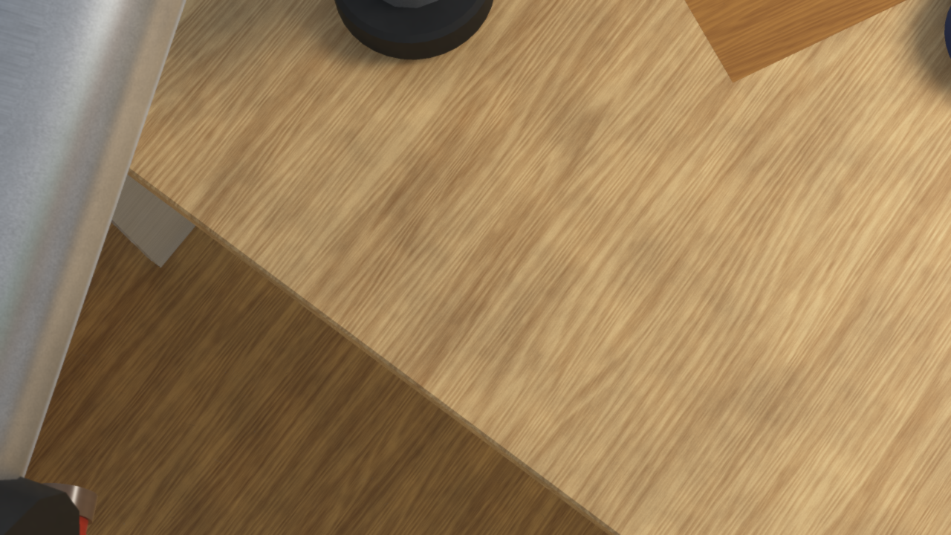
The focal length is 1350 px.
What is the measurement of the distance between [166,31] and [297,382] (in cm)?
109.6

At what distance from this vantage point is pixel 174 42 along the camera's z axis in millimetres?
945

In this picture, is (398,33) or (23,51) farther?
(398,33)

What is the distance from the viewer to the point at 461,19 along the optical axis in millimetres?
904

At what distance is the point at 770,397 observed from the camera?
864mm

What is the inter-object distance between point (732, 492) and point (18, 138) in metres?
0.566

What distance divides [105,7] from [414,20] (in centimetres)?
50.3

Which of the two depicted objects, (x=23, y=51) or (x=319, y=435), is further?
(x=319, y=435)

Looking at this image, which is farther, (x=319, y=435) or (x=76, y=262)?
(x=319, y=435)

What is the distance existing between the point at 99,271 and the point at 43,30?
118.7 cm

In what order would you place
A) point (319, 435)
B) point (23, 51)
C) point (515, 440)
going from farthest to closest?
point (319, 435), point (515, 440), point (23, 51)

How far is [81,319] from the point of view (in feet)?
5.046

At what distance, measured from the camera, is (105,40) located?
1.365 ft

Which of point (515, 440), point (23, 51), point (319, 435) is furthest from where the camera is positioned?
point (319, 435)

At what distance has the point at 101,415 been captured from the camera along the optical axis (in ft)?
4.948

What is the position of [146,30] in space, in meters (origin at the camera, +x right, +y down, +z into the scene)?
(-0.104, -0.075, 0.427)

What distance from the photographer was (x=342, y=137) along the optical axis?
3.024 feet

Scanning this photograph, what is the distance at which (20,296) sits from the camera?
407mm

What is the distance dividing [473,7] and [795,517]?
39.3cm

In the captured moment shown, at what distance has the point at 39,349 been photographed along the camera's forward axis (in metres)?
0.416

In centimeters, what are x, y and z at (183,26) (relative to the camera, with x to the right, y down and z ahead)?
(-20.5, -17.0, 94.8)

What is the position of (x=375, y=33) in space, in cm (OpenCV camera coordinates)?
(-6.7, -15.8, 90.5)

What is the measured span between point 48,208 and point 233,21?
0.561 m
